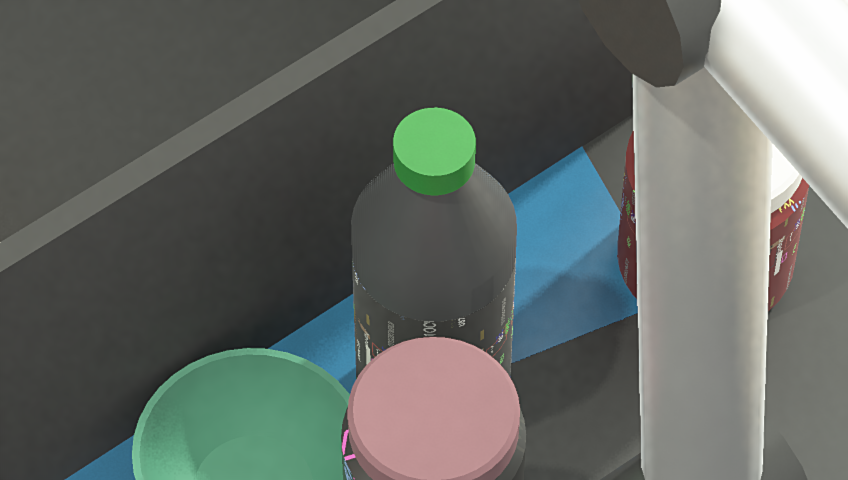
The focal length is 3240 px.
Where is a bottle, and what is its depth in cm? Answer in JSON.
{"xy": [433, 245], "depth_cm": 120.2}
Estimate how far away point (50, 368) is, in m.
1.246
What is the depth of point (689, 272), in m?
1.032
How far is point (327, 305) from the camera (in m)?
1.358
